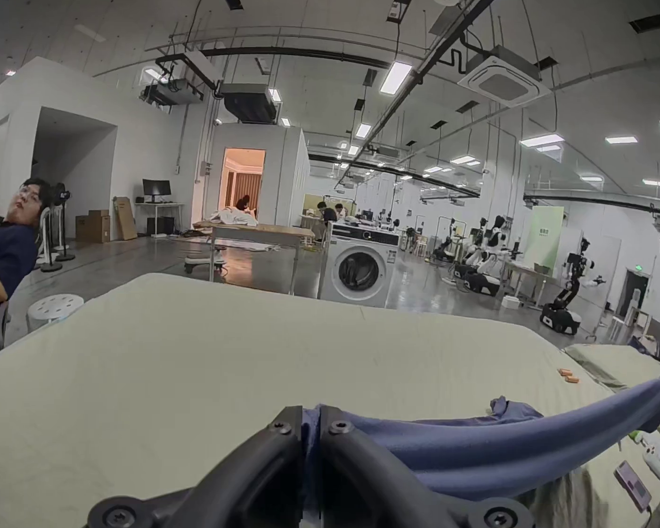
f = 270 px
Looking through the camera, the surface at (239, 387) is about 18.9 in away.
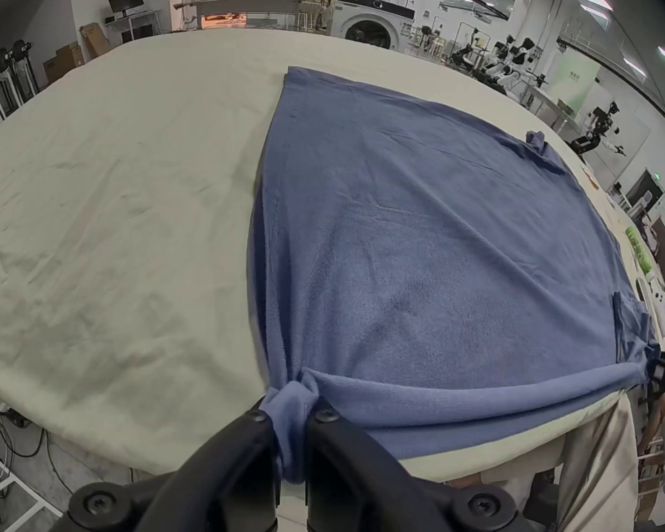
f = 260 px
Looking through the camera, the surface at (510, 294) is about 6.9 in away.
